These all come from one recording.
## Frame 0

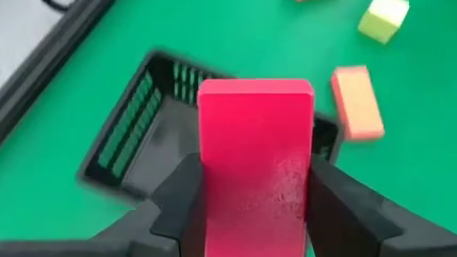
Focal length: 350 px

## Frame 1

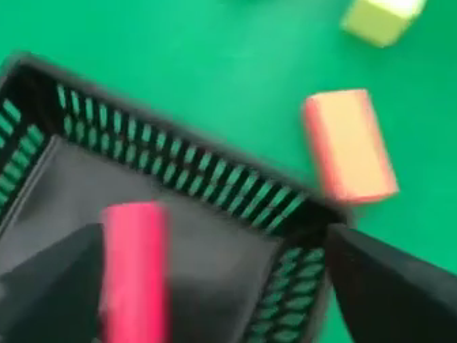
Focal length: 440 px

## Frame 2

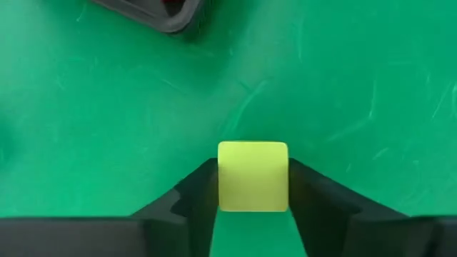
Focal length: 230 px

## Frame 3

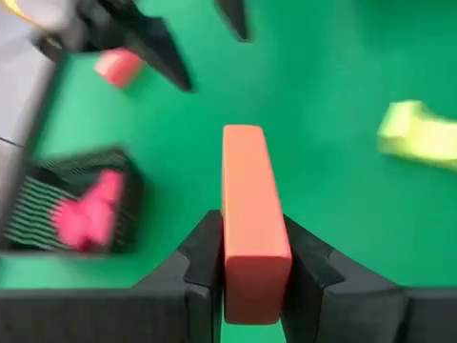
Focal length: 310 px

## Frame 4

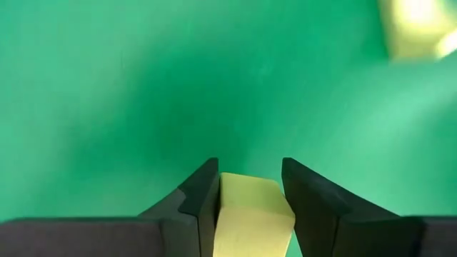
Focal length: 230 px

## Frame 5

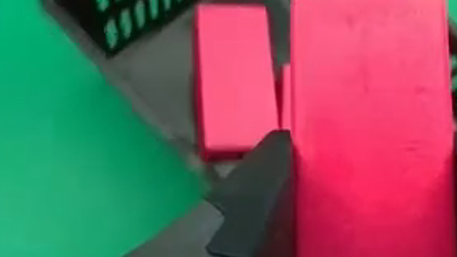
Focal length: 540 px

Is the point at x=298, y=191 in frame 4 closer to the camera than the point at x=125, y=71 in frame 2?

Yes.

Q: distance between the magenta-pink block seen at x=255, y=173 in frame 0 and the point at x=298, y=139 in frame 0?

0.015m.

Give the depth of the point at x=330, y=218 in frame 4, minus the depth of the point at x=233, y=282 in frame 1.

-0.157m.

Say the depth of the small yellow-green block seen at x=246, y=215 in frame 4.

0.086m.

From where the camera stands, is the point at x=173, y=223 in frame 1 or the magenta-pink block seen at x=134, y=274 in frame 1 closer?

The magenta-pink block seen at x=134, y=274 in frame 1.

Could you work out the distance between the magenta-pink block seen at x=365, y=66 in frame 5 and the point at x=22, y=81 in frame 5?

0.168m.

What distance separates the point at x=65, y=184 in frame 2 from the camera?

0.135m.

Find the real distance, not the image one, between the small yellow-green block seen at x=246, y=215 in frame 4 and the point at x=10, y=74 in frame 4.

0.119m.

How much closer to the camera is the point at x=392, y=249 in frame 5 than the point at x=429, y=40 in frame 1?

0.203m.

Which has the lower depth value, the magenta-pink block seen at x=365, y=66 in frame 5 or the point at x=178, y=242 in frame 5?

The point at x=178, y=242 in frame 5.

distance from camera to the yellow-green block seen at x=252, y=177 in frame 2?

0.101m.

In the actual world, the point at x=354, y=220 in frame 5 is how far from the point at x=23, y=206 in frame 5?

0.154m.

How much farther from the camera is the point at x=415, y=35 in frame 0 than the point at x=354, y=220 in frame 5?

0.237m.

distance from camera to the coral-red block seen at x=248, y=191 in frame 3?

0.095m.

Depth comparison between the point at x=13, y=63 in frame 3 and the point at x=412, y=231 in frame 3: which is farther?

The point at x=13, y=63 in frame 3.

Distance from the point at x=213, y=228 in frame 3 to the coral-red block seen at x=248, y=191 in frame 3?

0.016m.

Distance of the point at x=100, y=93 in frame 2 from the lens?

0.136m.

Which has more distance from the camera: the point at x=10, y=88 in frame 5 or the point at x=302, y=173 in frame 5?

The point at x=10, y=88 in frame 5.

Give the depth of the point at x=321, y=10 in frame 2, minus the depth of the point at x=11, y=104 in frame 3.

-2.373m.

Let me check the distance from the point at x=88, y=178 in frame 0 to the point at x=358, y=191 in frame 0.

0.189m.

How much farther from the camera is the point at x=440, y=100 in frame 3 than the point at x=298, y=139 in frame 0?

0.153m.

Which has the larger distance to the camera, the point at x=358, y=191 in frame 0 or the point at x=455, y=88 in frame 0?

The point at x=455, y=88 in frame 0.

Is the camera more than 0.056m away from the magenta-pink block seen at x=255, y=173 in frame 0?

Yes.

